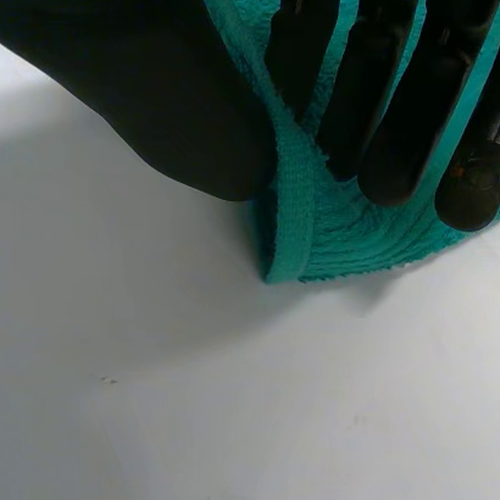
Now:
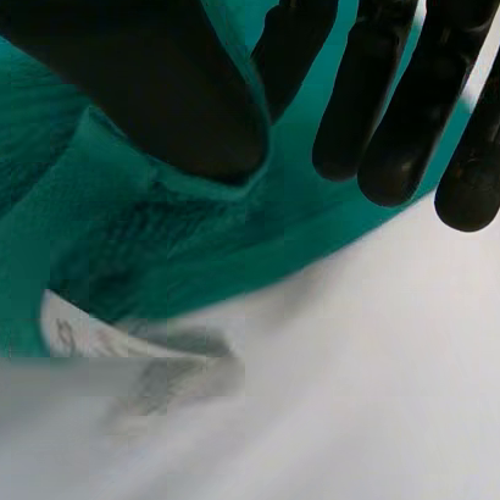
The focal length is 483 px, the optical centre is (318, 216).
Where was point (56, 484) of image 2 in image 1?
[329, 486]
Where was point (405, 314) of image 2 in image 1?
out of view
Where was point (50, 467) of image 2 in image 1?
[319, 468]
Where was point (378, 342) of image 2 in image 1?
out of view
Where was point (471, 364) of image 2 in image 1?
out of view
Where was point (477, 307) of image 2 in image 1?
out of view
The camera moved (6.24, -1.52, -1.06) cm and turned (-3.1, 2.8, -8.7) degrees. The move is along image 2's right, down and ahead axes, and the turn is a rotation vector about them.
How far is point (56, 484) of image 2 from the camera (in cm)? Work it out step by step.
Same point in image 1: (329, 486)
Lens distortion: small
Without the rotation = (329, 486) rotated by (3.1, -2.8, 8.7) degrees = (268, 450)
Parallax in x = 268 - 56 = 212 px
Pixels from centre = 268 - 318 = -50 px
Depth = (focal length * move right - pixels from centre * move ahead) / parallax = (483 * 6.24 - (-50) * (-1.06)) / 212 = (3013.92 - 53) / 212 = 2960.92 / 212 = 14.0 cm
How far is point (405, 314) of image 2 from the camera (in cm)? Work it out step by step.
Same point in image 1: out of view, so can't triangulate
Estimated depth ≈ 24.0 cm
